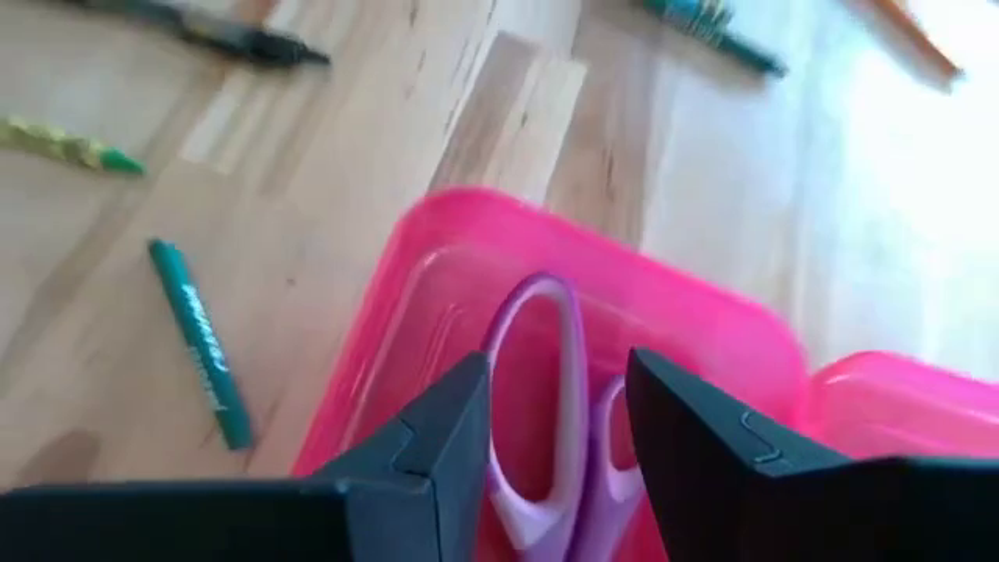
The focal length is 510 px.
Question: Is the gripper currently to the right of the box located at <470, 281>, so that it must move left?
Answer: Yes

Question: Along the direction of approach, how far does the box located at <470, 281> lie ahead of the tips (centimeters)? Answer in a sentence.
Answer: Ignoring sideways offset, the box located at <470, 281> is ahead of the fingertips along the gripper's axis by 7.7 centimeters.

